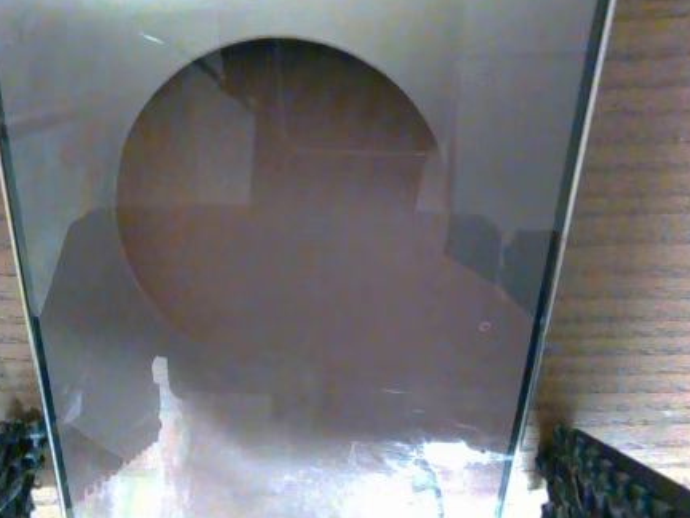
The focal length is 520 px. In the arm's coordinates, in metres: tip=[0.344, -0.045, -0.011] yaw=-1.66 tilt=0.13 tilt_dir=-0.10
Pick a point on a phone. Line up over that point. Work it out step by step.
Phone: pixel (283, 304)
Going straight down, the gripper lands at: (296, 456)
Gap right in the picture ≈ -0.002 m
Gap up in the picture ≈ 0.033 m
Picture right, in the arm's axes = (cos(yaw), sin(yaw)) = (cos(-1.66), sin(-1.66)) = (-0.089, -0.996)
Picture up, in the arm's axes = (-sin(yaw), cos(yaw)) = (0.996, -0.089)
Move = gap right × picture right + gap up × picture up = -0.002 × (-0.089, -0.996) + 0.033 × (0.996, -0.089) = (0.033, -0.001) m
New position = tip + move = (0.344, -0.045) + (0.033, -0.001) = (0.377, -0.046) m
Distance to move = √(0.033² + (-0.001)²) = 0.033 m
Lined up to begin with (within 0.02 m)? 0.033 ≥ 0.02, so no
